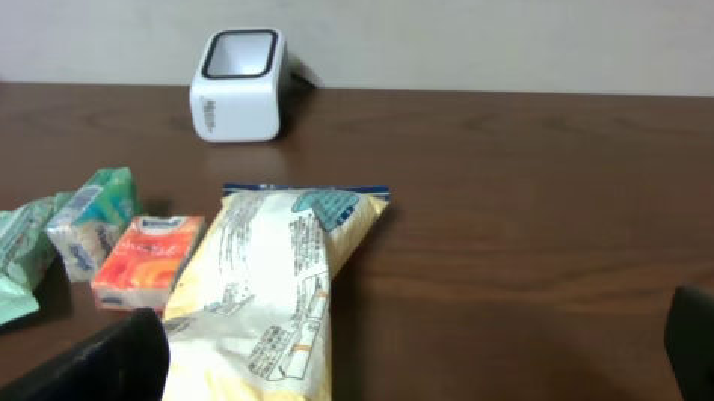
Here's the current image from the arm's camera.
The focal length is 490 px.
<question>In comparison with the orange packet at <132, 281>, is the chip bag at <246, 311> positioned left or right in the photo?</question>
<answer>right</answer>
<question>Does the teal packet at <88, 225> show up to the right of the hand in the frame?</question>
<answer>No.</answer>
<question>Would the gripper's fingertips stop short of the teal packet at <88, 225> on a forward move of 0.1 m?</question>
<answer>Yes.</answer>
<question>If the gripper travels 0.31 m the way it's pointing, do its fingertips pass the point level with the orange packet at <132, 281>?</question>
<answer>Yes.</answer>
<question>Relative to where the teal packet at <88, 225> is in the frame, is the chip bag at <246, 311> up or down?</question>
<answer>down</answer>
